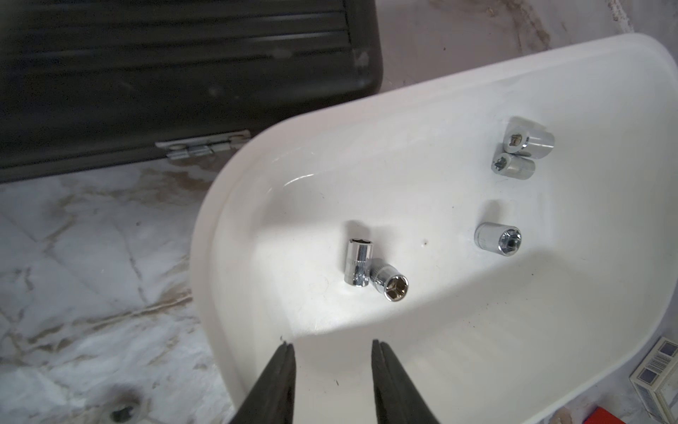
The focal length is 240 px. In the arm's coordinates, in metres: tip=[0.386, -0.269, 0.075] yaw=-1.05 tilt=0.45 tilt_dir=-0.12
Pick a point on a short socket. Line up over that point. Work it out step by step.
Short socket: pixel (358, 251)
Going straight down, the gripper lands at: (310, 294)
Offset right in the picture ≈ 0.028 m
Offset up in the picture ≈ 0.028 m
Picture right, in the arm's axes = (cos(yaw), sin(yaw)) = (cos(-1.05), sin(-1.05)) = (0.498, -0.867)
Picture up, in the arm's axes = (-sin(yaw), cos(yaw)) = (0.867, 0.498)
Move = offset right × picture right + offset up × picture up = 0.028 × (0.498, -0.867) + 0.028 × (0.867, 0.498) = (0.038, -0.010) m
Goal = tip + move = (0.386, -0.269) + (0.038, -0.010) = (0.424, -0.279) m
Length of the move = √(0.038² + (-0.010)²) = 0.039 m
Lined up to begin with (within 0.02 m)? 0.039 ≥ 0.02, so no
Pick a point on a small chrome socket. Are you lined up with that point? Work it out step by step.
Small chrome socket: pixel (498, 237)
Going straight down, the gripper lands at: (310, 294)
Offset right in the picture ≈ 0.123 m
Offset up in the picture ≈ 0.032 m
Picture right, in the arm's axes = (cos(yaw), sin(yaw)) = (cos(-1.05), sin(-1.05)) = (0.498, -0.867)
Picture up, in the arm's axes = (-sin(yaw), cos(yaw)) = (0.867, 0.498)
Move = offset right × picture right + offset up × picture up = 0.123 × (0.498, -0.867) + 0.032 × (0.867, 0.498) = (0.089, -0.091) m
Goal = tip + move = (0.386, -0.269) + (0.089, -0.091) = (0.475, -0.360) m
Length of the move = √(0.089² + (-0.091)²) = 0.127 m
Lined up (within 0.02 m)? 0.127 ≥ 0.02, so no
